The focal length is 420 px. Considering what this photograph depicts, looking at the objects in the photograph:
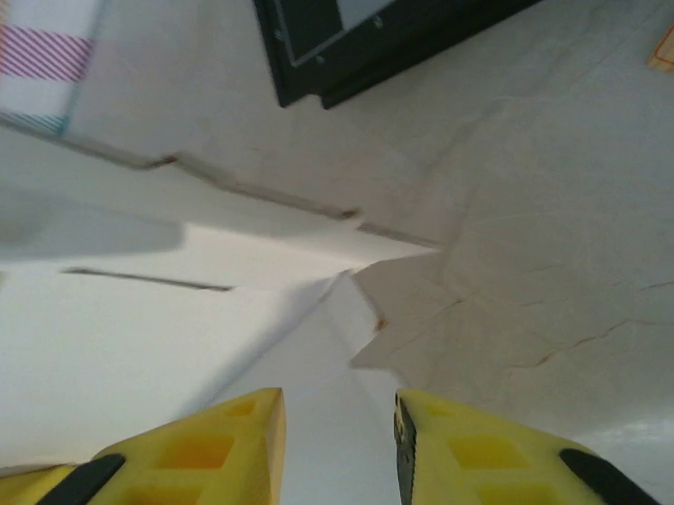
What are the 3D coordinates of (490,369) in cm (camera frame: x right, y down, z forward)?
(9.3, 6.8, 24.3)

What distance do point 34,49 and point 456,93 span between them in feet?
1.728

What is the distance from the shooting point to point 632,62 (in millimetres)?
169

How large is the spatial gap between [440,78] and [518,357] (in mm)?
159

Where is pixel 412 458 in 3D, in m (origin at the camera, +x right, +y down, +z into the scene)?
(0.014, 0.036, 0.073)

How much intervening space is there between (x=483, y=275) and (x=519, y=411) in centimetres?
8.2

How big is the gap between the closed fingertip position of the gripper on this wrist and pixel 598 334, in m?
0.167

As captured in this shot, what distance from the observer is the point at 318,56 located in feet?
0.732

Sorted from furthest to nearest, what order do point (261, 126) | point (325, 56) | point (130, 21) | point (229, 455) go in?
1. point (130, 21)
2. point (261, 126)
3. point (325, 56)
4. point (229, 455)

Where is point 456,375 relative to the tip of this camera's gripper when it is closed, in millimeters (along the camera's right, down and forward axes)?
(76, 41, 166)

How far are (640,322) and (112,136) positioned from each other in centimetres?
55.9

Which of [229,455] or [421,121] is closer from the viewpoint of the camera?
[229,455]

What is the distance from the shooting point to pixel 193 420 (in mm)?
75

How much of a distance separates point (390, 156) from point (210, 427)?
0.211 m

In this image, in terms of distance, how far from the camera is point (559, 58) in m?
0.185

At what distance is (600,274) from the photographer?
19.3 centimetres

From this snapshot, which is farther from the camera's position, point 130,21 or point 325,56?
point 130,21

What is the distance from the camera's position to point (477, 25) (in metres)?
0.198

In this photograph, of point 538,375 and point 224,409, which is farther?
point 538,375

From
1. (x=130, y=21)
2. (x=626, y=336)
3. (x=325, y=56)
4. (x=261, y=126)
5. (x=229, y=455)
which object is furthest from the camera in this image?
(x=130, y=21)

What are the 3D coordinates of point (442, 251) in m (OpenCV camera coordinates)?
(0.066, -0.001, 0.246)

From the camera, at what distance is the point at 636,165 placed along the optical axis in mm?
175

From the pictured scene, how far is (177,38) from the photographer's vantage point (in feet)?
1.229

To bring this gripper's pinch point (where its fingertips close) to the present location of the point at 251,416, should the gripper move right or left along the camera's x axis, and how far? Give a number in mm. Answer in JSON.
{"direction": "left", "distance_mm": 17}

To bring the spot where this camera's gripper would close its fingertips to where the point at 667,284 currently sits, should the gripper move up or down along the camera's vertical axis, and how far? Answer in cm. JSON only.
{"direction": "up", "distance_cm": 2.2}

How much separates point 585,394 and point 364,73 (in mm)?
208

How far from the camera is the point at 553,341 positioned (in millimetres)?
215
